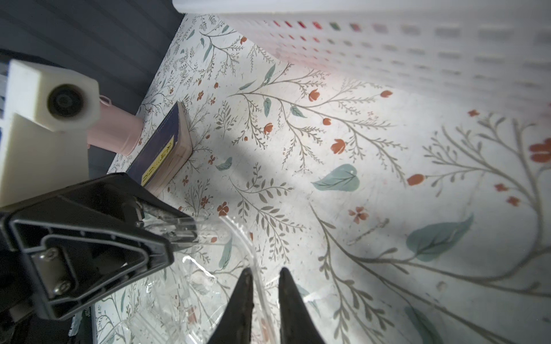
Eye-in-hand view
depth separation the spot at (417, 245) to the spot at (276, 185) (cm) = 6.7
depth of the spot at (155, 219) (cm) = 13.5
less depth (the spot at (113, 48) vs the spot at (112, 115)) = spot at (112, 115)
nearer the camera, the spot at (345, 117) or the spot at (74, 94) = spot at (74, 94)
